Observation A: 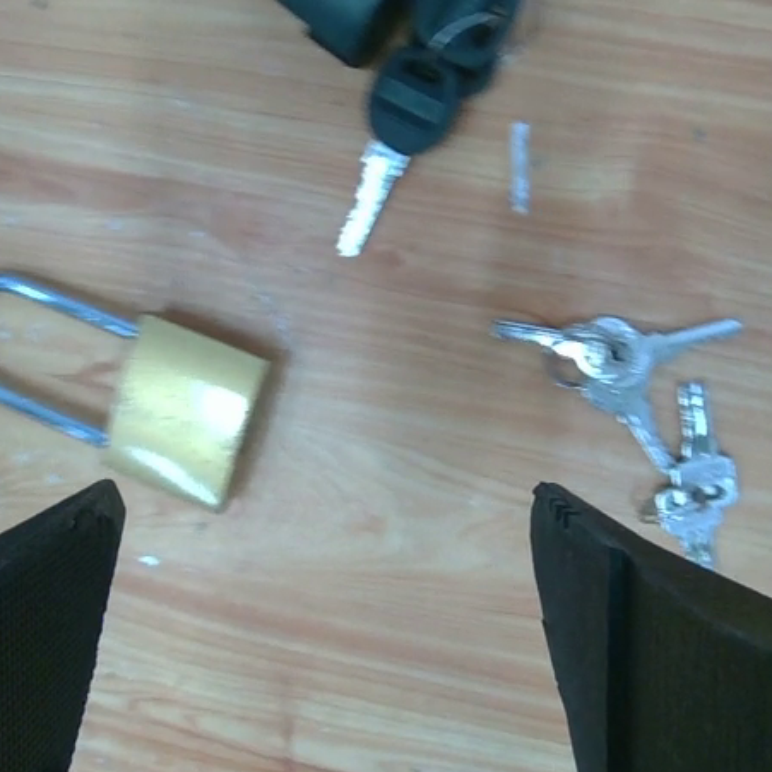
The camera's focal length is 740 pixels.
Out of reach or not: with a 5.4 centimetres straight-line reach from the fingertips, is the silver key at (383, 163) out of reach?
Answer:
Yes.
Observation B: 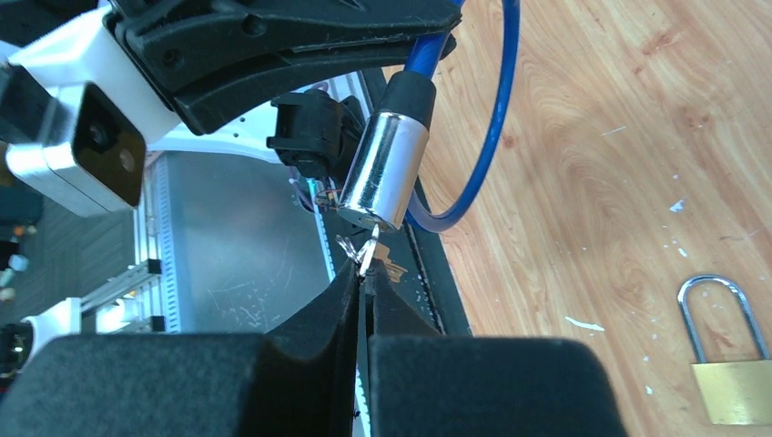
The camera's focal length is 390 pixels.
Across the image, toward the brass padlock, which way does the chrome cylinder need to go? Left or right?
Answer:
Right.
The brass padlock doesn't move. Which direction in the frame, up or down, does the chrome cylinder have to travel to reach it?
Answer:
Down.
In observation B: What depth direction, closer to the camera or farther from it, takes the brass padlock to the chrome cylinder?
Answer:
Closer.
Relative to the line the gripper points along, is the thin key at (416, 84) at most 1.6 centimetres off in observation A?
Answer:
No.
